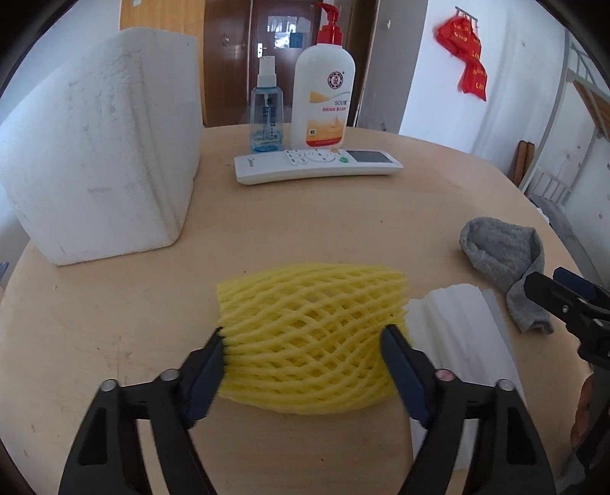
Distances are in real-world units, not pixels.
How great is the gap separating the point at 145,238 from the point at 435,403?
0.644 feet

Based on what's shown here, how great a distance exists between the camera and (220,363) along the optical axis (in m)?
0.090

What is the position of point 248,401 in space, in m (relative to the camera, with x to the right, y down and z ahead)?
(-0.026, 0.061, 0.090)

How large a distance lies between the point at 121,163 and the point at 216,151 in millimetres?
198

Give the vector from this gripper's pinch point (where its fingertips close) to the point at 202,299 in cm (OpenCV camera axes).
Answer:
(-6.5, -1.3, 0.6)

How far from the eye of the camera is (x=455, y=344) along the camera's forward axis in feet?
0.346

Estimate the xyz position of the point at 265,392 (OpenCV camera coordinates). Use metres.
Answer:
(-0.018, 0.055, 0.089)

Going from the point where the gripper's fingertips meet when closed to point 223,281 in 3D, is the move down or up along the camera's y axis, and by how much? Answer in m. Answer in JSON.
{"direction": "up", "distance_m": 0.024}

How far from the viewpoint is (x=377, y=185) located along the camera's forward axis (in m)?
0.240

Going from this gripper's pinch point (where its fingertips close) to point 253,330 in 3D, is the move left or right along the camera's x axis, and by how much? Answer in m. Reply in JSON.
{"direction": "left", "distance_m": 0.022}

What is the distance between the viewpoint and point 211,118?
1291 millimetres

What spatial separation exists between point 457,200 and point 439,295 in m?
0.194

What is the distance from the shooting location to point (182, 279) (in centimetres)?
14.4

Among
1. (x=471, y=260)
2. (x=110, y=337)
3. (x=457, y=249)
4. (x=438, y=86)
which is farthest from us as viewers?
(x=438, y=86)

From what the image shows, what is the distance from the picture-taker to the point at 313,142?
0.253 meters

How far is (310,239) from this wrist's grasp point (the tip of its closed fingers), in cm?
7.1

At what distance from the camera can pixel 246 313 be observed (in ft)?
0.329

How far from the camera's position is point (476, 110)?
110.3 centimetres

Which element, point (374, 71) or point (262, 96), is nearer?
point (262, 96)

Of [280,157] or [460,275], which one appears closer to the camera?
[460,275]

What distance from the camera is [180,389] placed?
64 millimetres

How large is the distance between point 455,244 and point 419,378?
6.70 inches

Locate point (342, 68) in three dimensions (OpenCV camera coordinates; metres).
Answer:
(0.039, -0.215, 0.187)

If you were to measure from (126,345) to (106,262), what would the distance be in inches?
3.38

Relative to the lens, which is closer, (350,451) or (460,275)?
(350,451)

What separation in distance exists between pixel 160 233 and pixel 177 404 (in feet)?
0.422

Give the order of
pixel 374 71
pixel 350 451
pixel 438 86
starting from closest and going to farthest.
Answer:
1. pixel 350 451
2. pixel 438 86
3. pixel 374 71
